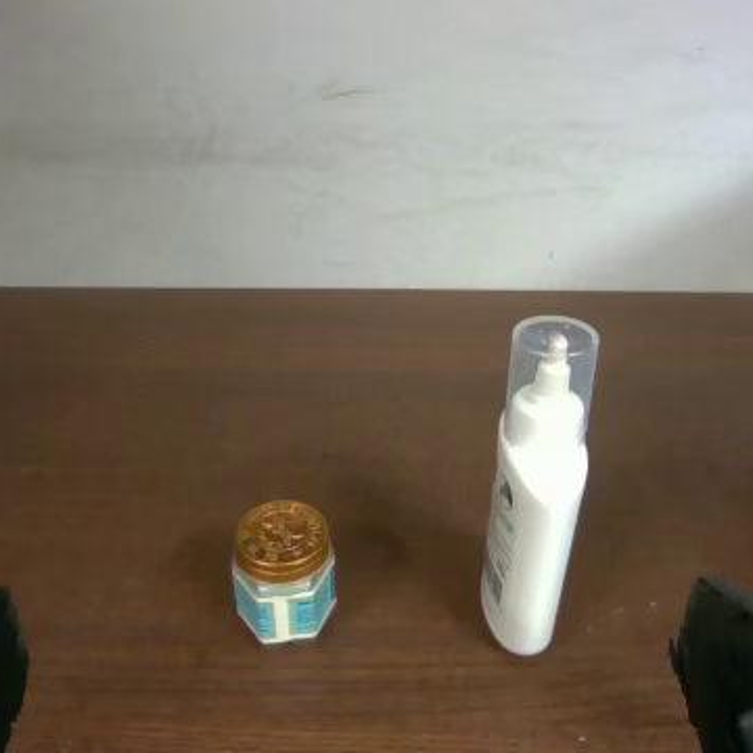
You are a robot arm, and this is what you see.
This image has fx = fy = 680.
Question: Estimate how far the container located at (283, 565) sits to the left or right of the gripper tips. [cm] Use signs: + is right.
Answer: -2.9

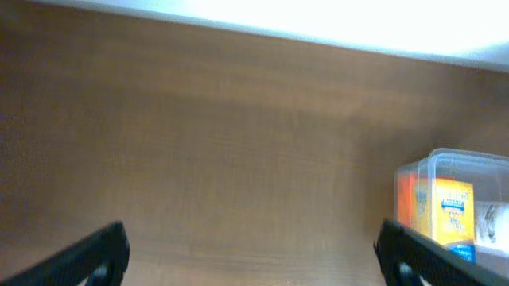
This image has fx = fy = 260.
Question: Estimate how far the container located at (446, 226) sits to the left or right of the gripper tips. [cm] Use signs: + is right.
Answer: +25.2

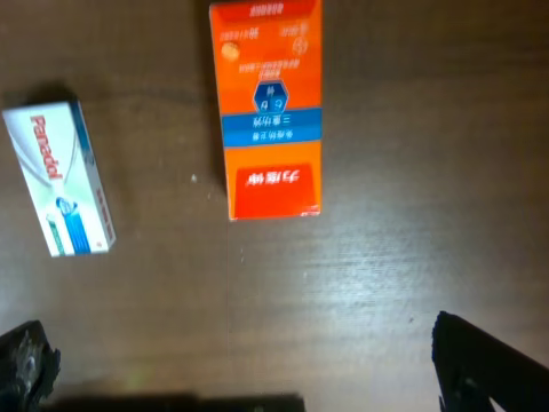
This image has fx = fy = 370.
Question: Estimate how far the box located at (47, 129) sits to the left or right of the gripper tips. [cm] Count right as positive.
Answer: -13.1

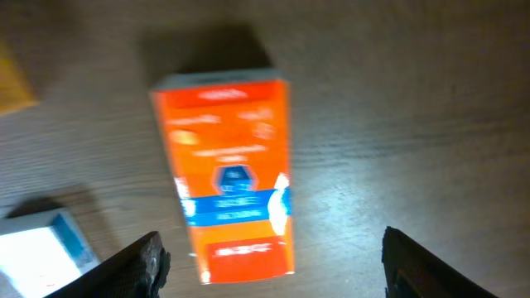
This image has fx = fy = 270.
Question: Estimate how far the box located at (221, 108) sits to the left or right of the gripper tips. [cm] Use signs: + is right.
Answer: -2.2

